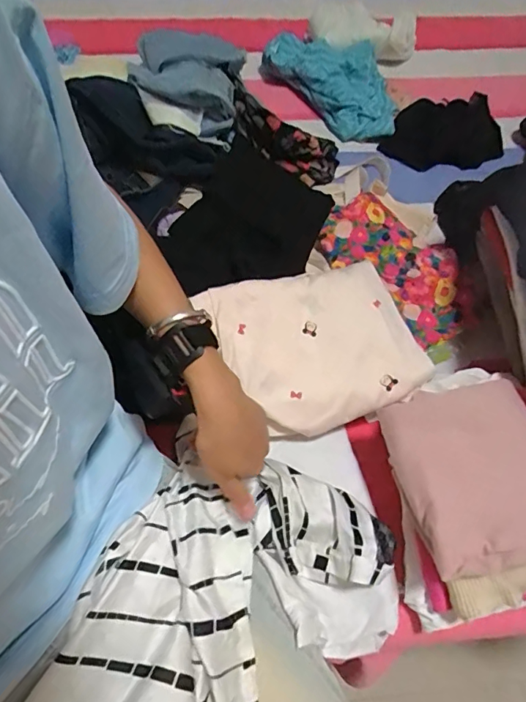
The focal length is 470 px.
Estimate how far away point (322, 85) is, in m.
0.786
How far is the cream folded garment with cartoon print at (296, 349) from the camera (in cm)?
57.9
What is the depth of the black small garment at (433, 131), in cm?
78.9
